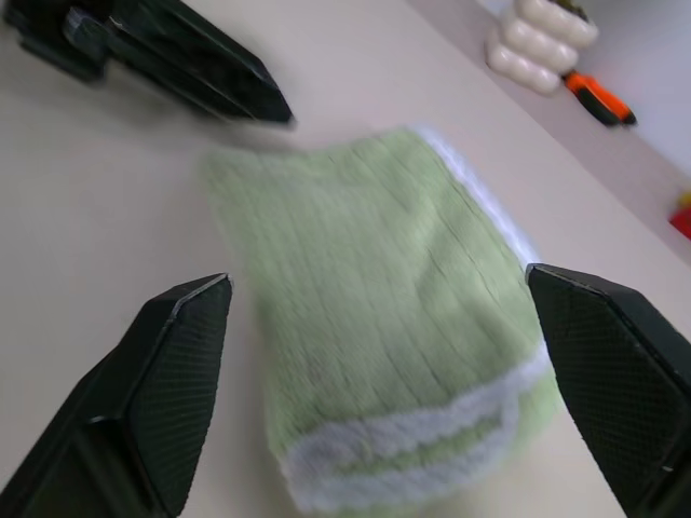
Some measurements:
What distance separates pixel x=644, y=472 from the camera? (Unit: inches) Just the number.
2.5
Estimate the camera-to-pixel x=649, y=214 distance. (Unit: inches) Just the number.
14.5
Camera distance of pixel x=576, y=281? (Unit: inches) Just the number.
3.3
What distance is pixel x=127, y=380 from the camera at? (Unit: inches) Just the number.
2.4
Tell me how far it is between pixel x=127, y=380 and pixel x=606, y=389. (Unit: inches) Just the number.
3.0
